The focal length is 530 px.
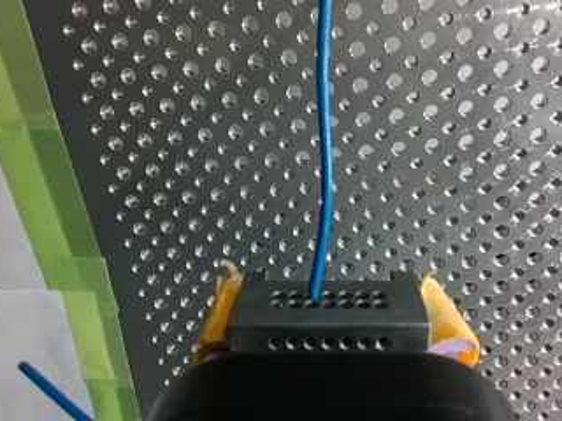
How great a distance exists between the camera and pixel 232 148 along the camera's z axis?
1.112ft

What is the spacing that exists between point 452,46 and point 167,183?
19.6cm

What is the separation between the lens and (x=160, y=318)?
39.8 centimetres

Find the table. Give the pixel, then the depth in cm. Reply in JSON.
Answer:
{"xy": [561, 176], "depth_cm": 30.8}

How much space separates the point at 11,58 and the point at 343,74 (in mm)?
206

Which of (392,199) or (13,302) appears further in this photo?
(13,302)

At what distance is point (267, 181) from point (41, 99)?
0.15 metres

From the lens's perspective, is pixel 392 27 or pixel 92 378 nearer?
pixel 392 27

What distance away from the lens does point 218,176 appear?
34.8cm

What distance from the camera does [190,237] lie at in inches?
14.50

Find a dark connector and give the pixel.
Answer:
(329,318)

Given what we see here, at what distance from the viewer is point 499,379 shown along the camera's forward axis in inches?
14.48

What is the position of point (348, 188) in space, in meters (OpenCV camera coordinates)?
(0.043, -0.014, 0.335)

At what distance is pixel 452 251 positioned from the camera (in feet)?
1.12

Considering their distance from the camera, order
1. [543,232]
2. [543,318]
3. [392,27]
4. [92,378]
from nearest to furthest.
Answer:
[392,27] → [543,232] → [543,318] → [92,378]

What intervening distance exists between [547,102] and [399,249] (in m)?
0.12

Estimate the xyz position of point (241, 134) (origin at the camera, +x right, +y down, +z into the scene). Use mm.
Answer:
(-25, -48, 337)

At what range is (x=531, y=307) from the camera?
343 millimetres

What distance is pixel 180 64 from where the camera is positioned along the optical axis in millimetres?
325
